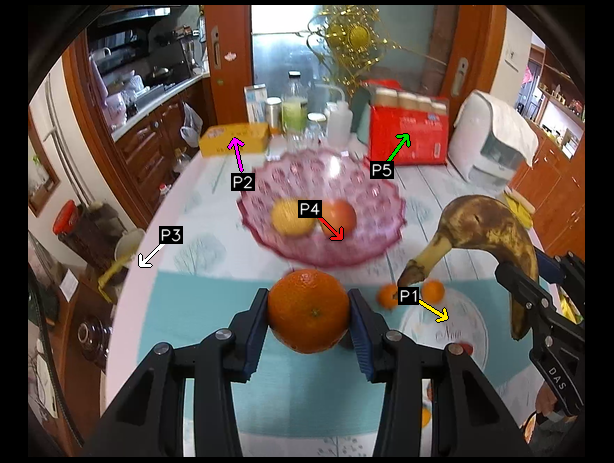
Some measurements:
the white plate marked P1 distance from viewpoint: 0.286 meters
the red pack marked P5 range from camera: 0.450 meters
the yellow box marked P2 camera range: 0.485 meters
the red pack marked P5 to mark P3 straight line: 0.667 meters
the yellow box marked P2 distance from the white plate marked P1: 0.607 meters
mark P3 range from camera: 0.317 meters
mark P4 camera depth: 0.357 meters
